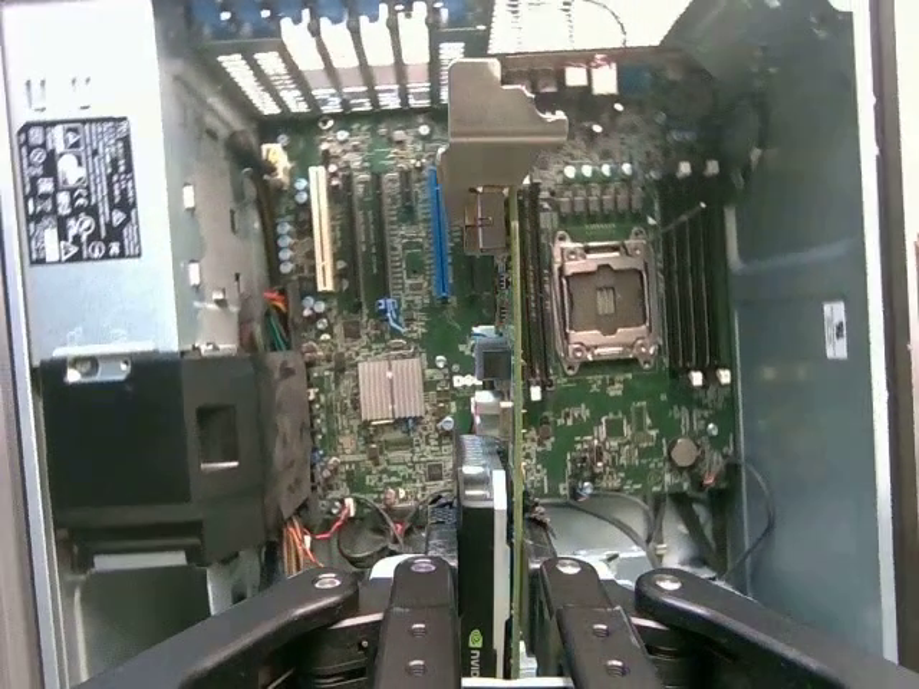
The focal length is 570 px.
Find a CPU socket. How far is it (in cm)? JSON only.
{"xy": [605, 286], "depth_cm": 40.6}
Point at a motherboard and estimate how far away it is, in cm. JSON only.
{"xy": [399, 300], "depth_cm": 40.4}
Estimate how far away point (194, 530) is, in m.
0.263
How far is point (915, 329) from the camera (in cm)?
26.0
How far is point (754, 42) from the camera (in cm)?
31.8
